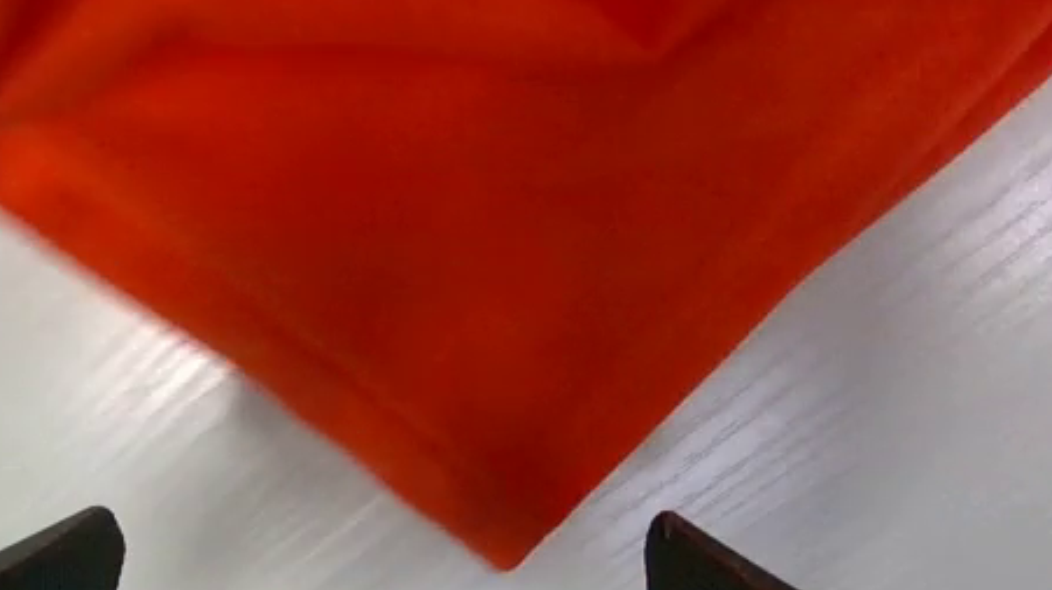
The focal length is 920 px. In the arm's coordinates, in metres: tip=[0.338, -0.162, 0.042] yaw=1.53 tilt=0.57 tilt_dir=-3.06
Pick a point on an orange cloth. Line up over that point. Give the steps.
Orange cloth: pixel (467, 141)
Where the gripper would land: (396, 456)
Offset right in the picture ≈ 0.013 m
Offset up in the picture ≈ 0.059 m
Picture right, in the arm's axes = (cos(yaw), sin(yaw)) = (cos(1.53), sin(1.53)) = (0.041, 0.999)
Picture up, in the arm's axes = (-sin(yaw), cos(yaw)) = (-0.999, 0.041)
Move = offset right × picture right + offset up × picture up = 0.013 × (0.041, 0.999) + 0.059 × (-0.999, 0.041) = (-0.058, 0.015) m
Target = tip + move = (0.338, -0.162) + (-0.058, 0.015) = (0.280, -0.147) m
Length of the move = √((-0.058)² + 0.015²) = 0.060 m
Lined up before moving (within 0.02 m)? 0.060 ≥ 0.02, so no
